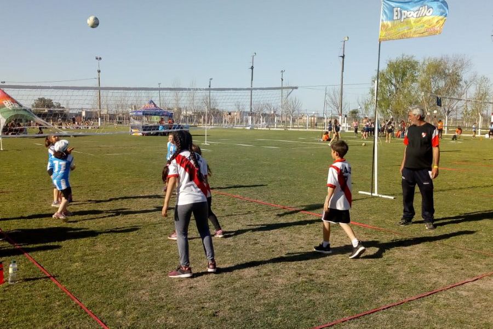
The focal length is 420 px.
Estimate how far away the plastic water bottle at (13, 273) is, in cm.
498.8
